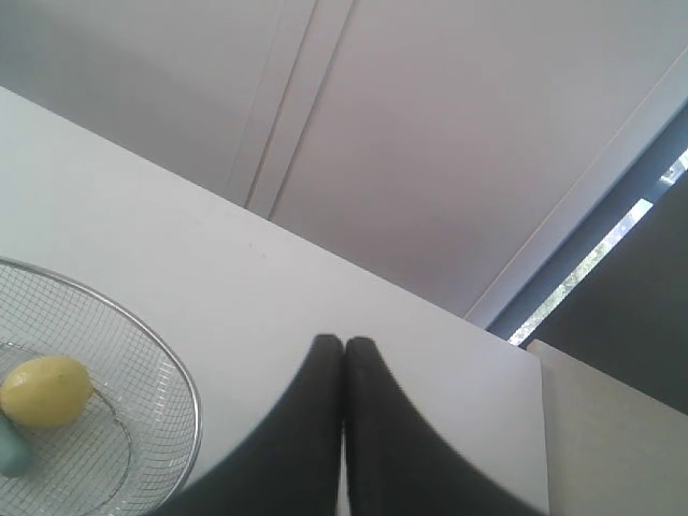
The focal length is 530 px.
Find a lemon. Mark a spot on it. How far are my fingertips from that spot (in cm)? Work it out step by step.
Where the fingertips would meet: pixel (349, 384), depth ≈ 12.0 cm
Lemon: pixel (46, 392), depth ≈ 42.5 cm
Forward = object depth − fingertip depth = 42.5 − 12.0 = 30.5 cm
Right of the fingertips ≈ -23.7 cm
Down from the fingertips ≈ 9.1 cm
Total distance = √(forward² + right² + down²) = √(30.5² + (-23.7)² + 9.1²) = 39.7 cm
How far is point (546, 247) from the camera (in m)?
1.111
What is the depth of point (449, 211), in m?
1.134
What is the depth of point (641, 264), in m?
0.974
